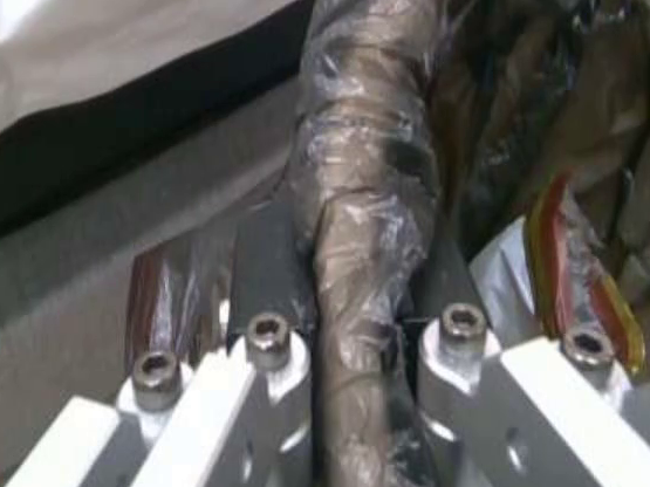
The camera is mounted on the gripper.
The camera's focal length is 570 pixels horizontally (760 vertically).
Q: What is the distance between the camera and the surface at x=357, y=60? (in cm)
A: The camera is 13 cm from the surface at x=357, y=60.
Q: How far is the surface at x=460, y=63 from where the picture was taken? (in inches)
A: Its depth is about 6 in.
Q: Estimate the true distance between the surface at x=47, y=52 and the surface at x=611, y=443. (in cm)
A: 23 cm or so.
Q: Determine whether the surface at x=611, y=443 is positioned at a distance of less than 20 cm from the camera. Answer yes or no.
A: Yes.
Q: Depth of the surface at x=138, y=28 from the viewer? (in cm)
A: Depth: 26 cm.
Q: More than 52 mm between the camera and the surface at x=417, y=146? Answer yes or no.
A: Yes.
